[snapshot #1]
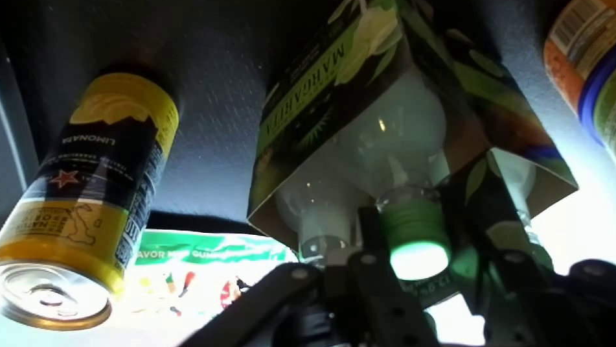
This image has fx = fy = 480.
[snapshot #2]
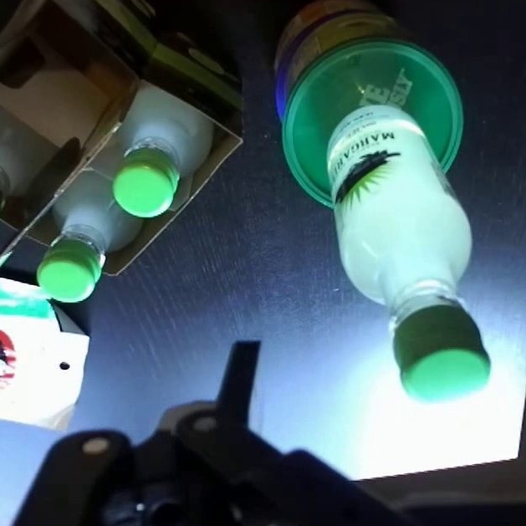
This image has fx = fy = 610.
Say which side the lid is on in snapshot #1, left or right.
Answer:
Left
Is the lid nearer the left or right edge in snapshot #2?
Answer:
Right
